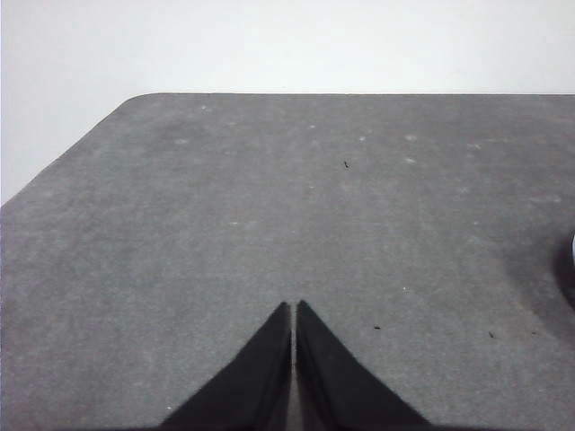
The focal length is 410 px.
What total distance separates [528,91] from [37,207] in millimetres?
734

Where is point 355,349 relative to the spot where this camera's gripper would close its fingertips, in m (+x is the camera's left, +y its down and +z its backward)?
(-0.037, 0.054, -0.131)

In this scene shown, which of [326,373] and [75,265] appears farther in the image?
[75,265]

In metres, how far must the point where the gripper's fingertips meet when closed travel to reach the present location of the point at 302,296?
0.171

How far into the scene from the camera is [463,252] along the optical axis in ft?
1.097

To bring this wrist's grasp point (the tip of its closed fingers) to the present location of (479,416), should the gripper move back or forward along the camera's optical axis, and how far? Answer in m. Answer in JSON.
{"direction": "forward", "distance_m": 0.095}

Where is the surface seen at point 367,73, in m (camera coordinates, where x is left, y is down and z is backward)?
(-0.121, -0.235, -0.671)

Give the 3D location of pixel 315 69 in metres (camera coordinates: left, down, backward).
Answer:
(-0.035, -0.239, -0.667)

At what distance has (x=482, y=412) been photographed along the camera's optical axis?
0.722 feet

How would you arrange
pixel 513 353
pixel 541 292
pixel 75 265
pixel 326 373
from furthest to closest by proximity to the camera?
pixel 75 265
pixel 541 292
pixel 513 353
pixel 326 373

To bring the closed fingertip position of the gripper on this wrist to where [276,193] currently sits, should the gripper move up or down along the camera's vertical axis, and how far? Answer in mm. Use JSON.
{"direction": "up", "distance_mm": 53}

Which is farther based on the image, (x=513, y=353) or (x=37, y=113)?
(x=37, y=113)

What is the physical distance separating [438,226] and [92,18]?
23.42 inches

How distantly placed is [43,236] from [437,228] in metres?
0.342

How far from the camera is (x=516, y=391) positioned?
0.758 feet

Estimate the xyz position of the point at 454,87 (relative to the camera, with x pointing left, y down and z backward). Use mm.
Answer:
(-267, -215, -686)

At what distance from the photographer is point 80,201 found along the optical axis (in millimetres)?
398

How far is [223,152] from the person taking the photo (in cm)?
49.7

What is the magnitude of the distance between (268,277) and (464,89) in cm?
55.2

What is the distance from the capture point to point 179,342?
0.258 metres

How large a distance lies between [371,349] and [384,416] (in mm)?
195

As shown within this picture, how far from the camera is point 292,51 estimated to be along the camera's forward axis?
2.138 feet

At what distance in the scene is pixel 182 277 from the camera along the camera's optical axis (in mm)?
308

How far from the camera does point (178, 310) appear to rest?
28.1cm

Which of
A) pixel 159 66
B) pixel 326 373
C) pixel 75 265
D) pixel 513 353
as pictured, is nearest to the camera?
pixel 326 373

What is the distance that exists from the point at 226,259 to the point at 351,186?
16.7 centimetres

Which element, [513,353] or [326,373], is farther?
[513,353]
